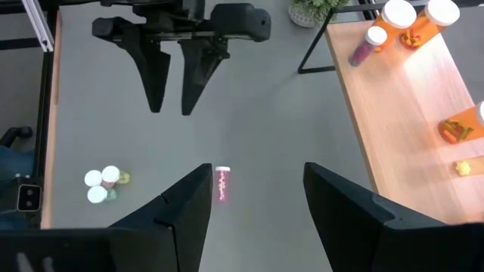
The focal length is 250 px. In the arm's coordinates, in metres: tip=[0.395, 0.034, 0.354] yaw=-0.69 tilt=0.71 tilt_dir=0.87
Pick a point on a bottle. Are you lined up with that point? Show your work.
Bottle: at (375, 36)
Where the gripper would land if lowered vertically: (244, 213)
Gap right in the image ≈ 0.176 m
Gap up in the image ≈ 0.222 m
Image right, in the arm's axes = (cos(yaw), sin(yaw)) = (cos(-0.69), sin(-0.69)) = (0.771, -0.637)
Image up, in the arm's axes = (-sin(yaw), cos(yaw)) = (0.637, 0.771)
Move = gap right × image right + gap up × image up = 0.176 × (0.771, -0.637) + 0.222 × (0.637, 0.771) = (0.277, 0.059) m
New position = tip + move = (0.395, 0.034) + (0.277, 0.059) = (0.672, 0.093) m
Distance to move = √(0.277² + 0.059²) = 0.283 m
Lined up (within 0.02 m)? 0.283 ≥ 0.02, so no
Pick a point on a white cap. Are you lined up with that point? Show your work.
White cap: at (442, 11)
Where the gripper would land if lowered vertically: (244, 213)
Gap right in the image ≈ 0.272 m
Gap up in the image ≈ 0.258 m
Image right, in the arm's axes = (cos(yaw), sin(yaw)) = (cos(-0.69), sin(-0.69)) = (0.771, -0.637)
Image up, in the arm's axes = (-sin(yaw), cos(yaw)) = (0.637, 0.771)
Move = gap right × image right + gap up × image up = 0.272 × (0.771, -0.637) + 0.258 × (0.637, 0.771) = (0.374, 0.026) m
New position = tip + move = (0.395, 0.034) + (0.374, 0.026) = (0.769, 0.060) m
Distance to move = √(0.374² + 0.026²) = 0.375 m
Lined up (within 0.02 m)? 0.375 ≥ 0.02, so no
